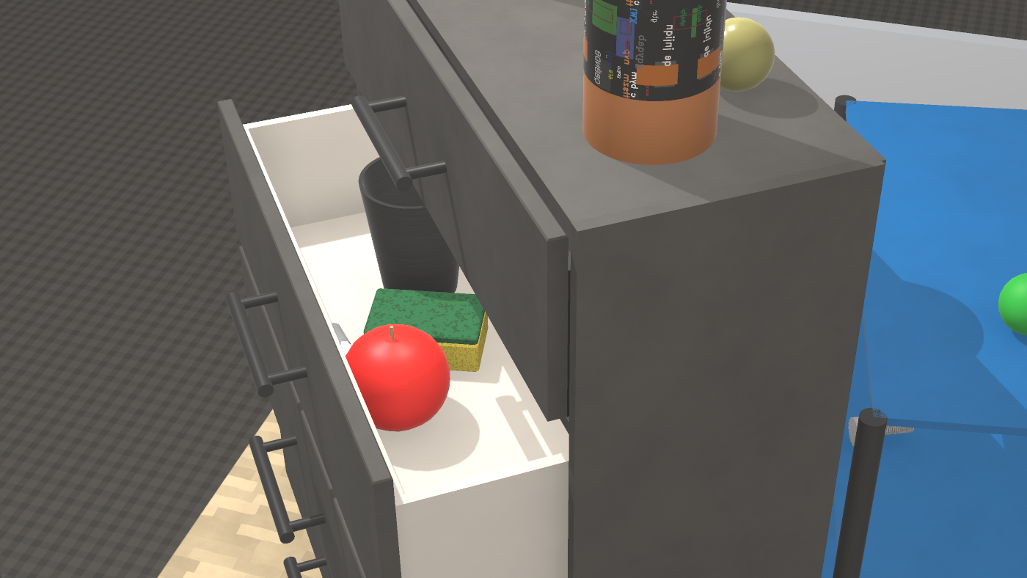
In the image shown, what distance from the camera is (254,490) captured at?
4.735 ft

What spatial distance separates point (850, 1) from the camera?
3.645 metres

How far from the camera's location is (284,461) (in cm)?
147.5

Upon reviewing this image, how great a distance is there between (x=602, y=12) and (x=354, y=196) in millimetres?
529

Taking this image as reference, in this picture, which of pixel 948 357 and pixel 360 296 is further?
pixel 360 296

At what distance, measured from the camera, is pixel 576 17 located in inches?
38.31

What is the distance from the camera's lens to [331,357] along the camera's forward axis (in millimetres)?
938

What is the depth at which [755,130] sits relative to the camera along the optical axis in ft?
2.810

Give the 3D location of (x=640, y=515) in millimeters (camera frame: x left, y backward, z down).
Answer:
(-77, -922, 138)

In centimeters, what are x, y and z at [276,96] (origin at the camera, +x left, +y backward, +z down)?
(52.0, -331.7, -42.3)

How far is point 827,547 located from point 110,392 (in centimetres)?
150.6

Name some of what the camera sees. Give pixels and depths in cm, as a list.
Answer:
- ball (745, 54): 86.3 cm

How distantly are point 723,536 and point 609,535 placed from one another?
8.5cm

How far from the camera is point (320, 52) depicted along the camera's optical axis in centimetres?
347.9

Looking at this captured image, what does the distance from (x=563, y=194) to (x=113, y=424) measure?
5.929 feet

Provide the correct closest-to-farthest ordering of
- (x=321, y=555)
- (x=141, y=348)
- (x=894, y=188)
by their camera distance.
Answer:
(x=894, y=188) < (x=321, y=555) < (x=141, y=348)

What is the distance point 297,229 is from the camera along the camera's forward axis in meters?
1.274

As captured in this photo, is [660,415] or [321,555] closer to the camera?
[660,415]
